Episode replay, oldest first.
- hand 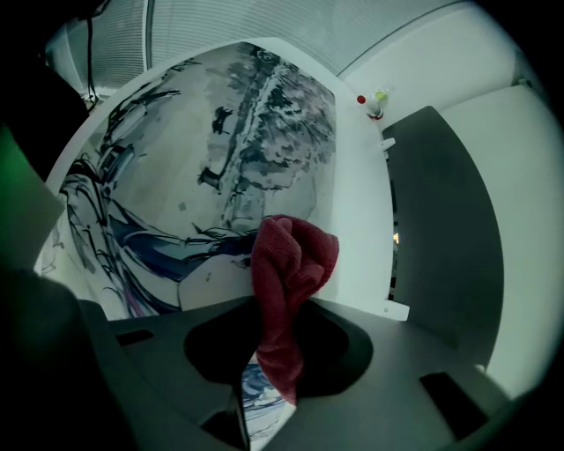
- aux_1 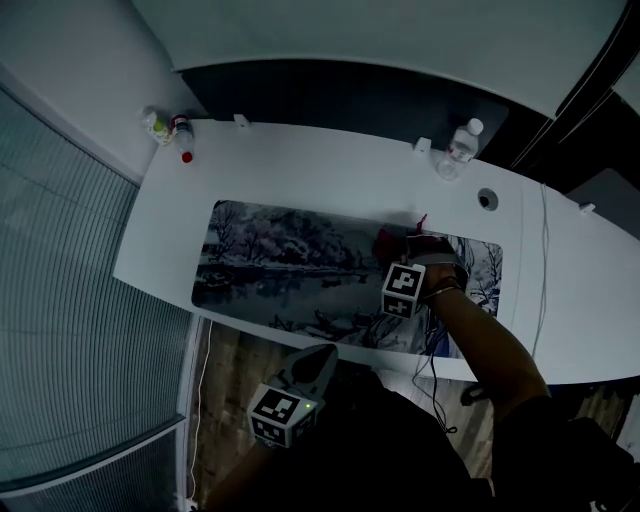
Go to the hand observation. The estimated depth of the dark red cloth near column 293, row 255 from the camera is 8.6 centimetres.
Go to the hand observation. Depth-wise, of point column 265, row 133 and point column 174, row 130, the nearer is point column 174, row 130.
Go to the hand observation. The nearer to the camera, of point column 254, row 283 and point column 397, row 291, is point column 254, row 283.
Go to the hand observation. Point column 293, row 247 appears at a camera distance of 8.7 centimetres.
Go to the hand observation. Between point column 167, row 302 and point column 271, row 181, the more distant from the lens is point column 271, row 181.
